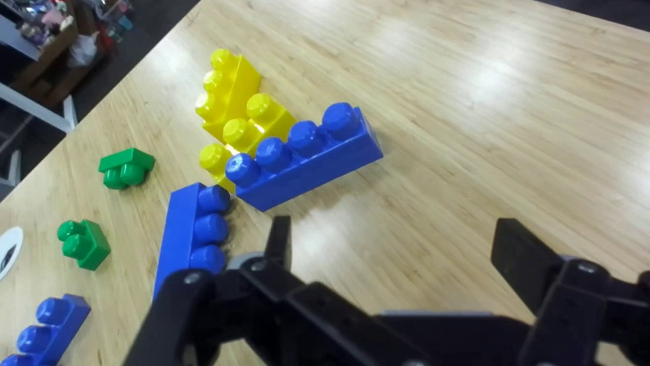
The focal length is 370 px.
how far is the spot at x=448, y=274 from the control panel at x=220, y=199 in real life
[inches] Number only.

control panel not found

